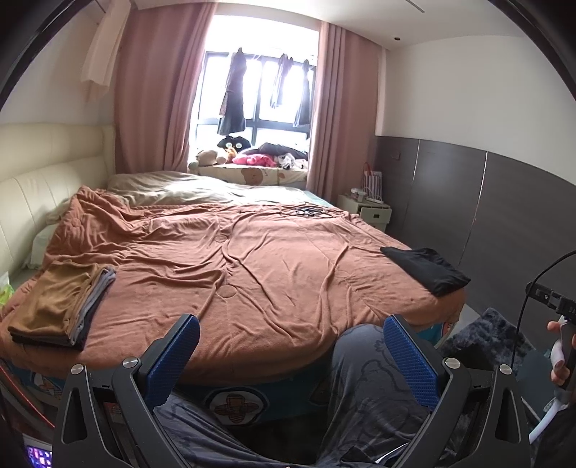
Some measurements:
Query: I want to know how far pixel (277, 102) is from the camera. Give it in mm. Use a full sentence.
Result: Looking through the camera, pixel (277, 102) is about 1924mm away.
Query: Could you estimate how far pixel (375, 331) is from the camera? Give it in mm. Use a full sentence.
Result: The z-distance from the camera to pixel (375, 331) is 387mm.
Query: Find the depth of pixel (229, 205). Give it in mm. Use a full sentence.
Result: The image puts pixel (229, 205) at a depth of 1241mm.
